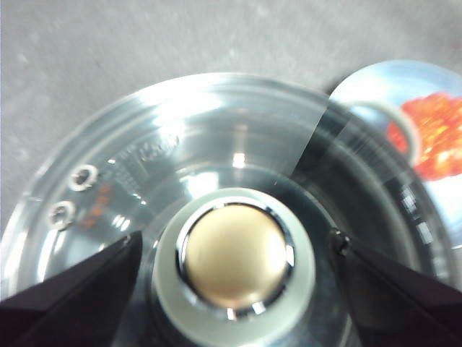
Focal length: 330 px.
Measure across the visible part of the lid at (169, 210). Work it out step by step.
Actual span ~ 23.7 cm
Edges: (15, 210), (434, 210)
Apparent span = 434 - 15 = 419 px
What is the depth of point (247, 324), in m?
0.13
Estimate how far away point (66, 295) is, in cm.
8.4
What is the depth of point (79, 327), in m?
0.09
